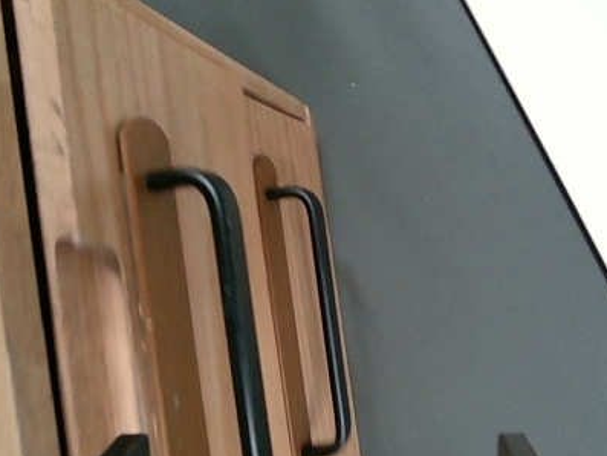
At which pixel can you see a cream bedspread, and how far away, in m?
There isn't a cream bedspread in this view.
